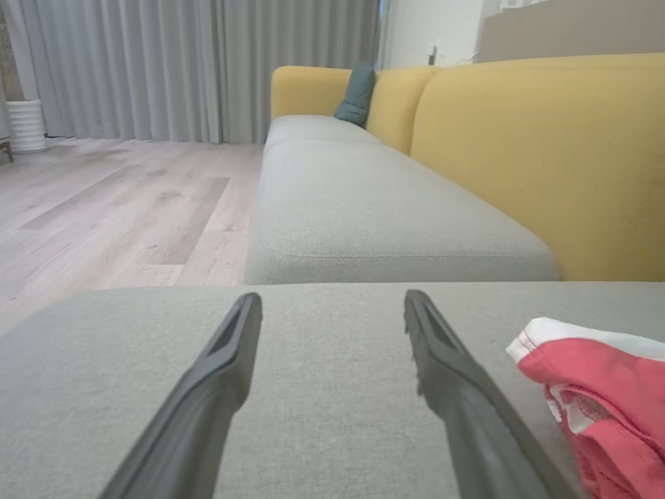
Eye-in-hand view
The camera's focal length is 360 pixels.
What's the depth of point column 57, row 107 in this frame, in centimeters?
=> It's 328.5 cm away.
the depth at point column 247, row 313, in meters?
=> I'd say 0.093 m.
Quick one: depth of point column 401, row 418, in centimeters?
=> I'd estimate 23.9 cm.
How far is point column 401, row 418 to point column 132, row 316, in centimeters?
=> Estimated: 27.4 cm.
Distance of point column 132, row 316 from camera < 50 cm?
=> Yes.
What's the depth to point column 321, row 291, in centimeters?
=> That's 41.4 cm.
